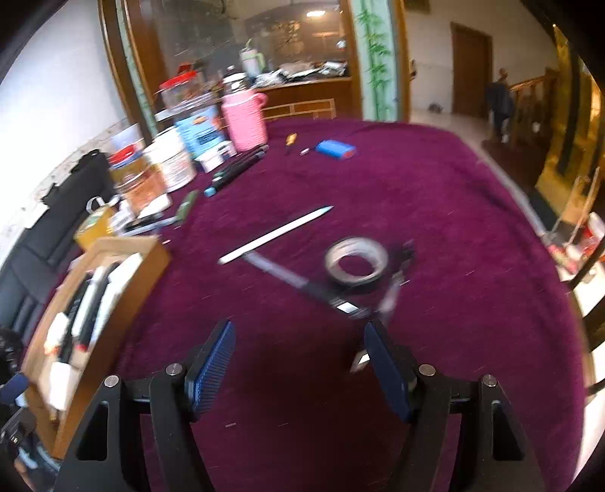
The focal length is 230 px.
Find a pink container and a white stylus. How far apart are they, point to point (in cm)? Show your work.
Pink container: at (245, 120), depth: about 42.1 cm
White stylus: at (276, 235), depth: about 26.3 cm
Gap in the image plane: about 28.4 cm
Depth gap = 42.1 - 26.3 = 15.8 cm
Distance = sqrt(gap in the image plane^2 + depth gap^2) = sqrt(28.4^2 + 15.8^2) = 32.5 cm
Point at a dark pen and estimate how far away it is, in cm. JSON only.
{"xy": [303, 282], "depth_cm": 21.2}
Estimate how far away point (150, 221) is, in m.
0.333
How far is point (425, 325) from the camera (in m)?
0.167
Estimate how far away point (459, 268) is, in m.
0.196
